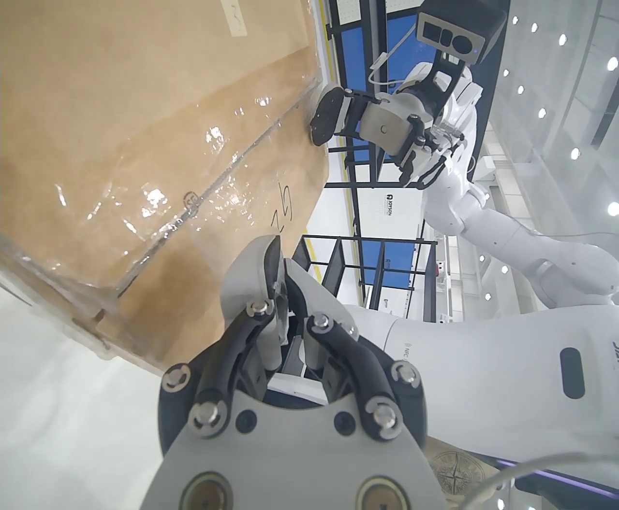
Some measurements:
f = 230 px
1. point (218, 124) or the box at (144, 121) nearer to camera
Going with the box at (144, 121).
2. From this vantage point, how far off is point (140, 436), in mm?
It's 259 millimetres away.
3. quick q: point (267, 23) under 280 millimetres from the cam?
yes
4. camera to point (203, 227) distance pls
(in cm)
Roughly 11.9 centimetres from the viewpoint.
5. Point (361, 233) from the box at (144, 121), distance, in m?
It comes to 3.890 metres.
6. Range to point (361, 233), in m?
Somewhere near 3.790 metres.
